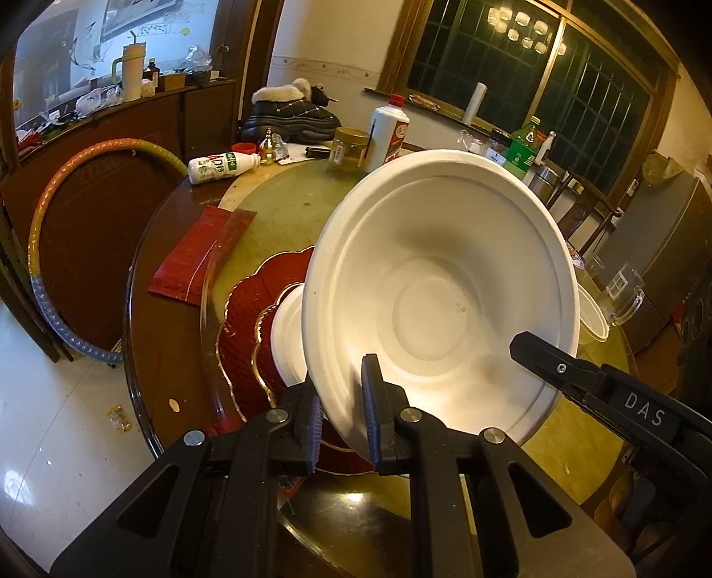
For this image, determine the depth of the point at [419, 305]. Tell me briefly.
Around 15.3 cm.
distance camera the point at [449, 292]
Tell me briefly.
Maybe 15.6 cm.
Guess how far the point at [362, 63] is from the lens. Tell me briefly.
About 126.0 cm.
